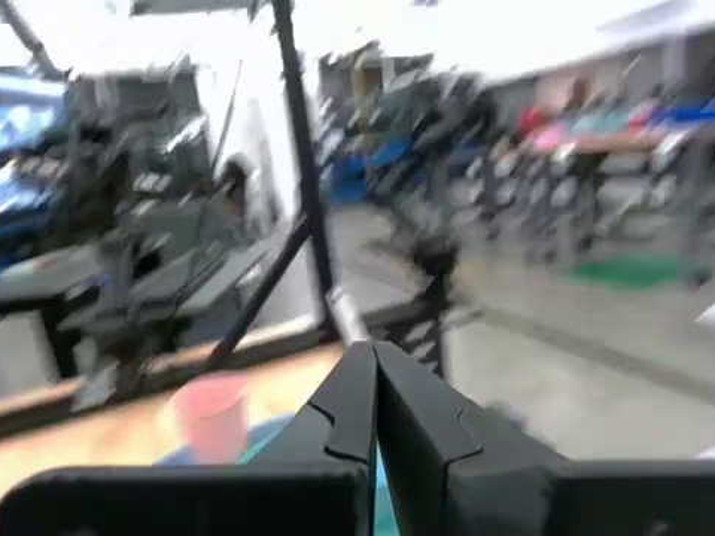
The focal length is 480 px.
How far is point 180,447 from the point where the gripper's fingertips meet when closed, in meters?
0.561

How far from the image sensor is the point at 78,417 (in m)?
0.727

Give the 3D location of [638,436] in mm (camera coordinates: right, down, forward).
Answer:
(1051, 636, 1870)

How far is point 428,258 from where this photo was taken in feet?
3.167

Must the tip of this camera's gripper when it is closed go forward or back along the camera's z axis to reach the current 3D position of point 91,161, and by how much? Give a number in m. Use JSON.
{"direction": "forward", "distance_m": 0.475}

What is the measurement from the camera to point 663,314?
290.2cm

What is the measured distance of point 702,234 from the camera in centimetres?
365.9

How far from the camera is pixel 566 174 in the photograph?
4023 millimetres

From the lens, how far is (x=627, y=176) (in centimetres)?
384.4

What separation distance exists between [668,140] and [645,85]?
992 mm

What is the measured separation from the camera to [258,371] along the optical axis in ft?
2.737

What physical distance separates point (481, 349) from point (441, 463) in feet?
9.304

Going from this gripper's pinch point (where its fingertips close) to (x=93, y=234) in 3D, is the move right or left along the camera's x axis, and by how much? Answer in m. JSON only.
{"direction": "left", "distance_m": 0.360}

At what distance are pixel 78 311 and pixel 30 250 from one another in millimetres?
473

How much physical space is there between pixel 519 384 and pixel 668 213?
2286mm

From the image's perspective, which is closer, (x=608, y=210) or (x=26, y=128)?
(x=26, y=128)

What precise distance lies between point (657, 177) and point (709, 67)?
86.7 centimetres

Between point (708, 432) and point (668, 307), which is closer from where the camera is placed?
point (708, 432)

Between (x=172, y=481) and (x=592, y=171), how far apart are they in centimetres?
431.9

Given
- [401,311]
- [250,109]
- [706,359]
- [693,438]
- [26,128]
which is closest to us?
[401,311]

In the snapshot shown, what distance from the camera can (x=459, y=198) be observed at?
4.791 meters

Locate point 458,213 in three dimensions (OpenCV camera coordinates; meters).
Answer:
(0.978, -0.534, 4.837)

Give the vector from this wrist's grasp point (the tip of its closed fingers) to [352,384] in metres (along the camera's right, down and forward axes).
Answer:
(-0.003, 0.000, -0.027)

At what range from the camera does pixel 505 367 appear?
253.3cm

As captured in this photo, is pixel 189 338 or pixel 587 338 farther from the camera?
pixel 587 338

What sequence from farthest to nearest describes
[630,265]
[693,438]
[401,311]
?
[630,265], [693,438], [401,311]

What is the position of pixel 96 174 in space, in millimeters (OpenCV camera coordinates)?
(-308, -110, 546)
